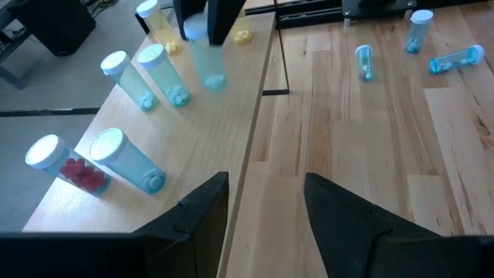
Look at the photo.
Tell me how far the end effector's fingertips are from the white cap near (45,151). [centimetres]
17.4
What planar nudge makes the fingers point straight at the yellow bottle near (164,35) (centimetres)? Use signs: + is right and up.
[-11.6, 7.3]
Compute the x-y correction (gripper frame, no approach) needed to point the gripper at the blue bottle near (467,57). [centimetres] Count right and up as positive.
[31.2, 4.7]
